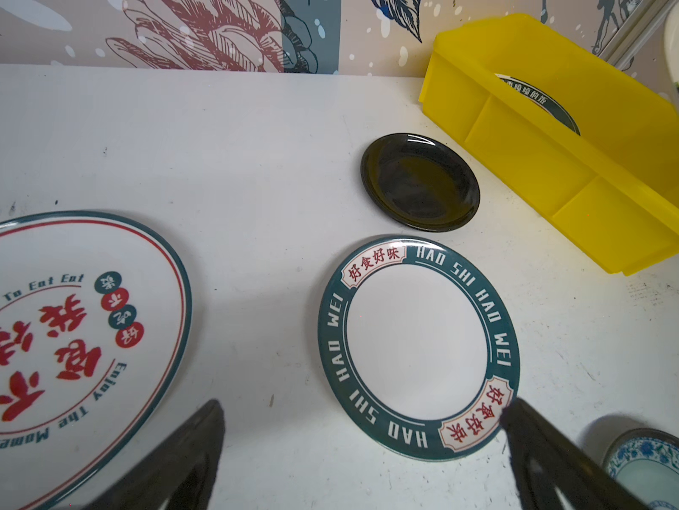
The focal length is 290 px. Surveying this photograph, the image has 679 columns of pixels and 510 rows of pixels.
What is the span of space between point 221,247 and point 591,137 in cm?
57.9

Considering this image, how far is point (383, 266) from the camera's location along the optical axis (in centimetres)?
29.0

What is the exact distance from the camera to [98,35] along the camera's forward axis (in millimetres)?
377

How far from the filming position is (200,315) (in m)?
0.249

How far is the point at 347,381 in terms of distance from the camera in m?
0.227

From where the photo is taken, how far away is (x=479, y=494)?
0.209 meters

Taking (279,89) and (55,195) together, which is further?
(279,89)

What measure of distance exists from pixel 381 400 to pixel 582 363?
0.682ft

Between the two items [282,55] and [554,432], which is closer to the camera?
[554,432]

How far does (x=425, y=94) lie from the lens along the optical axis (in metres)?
0.411

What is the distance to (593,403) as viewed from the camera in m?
0.246

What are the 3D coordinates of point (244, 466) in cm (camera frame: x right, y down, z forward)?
(-6.4, 13.4, 20.4)

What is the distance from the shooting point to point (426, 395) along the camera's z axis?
23.7 centimetres

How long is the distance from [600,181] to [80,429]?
0.492 m

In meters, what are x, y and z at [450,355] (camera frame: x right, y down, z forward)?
(0.102, 0.086, 0.255)

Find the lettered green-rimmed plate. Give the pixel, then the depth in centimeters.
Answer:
[418, 344], 25.8 centimeters

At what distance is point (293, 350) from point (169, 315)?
0.323 ft
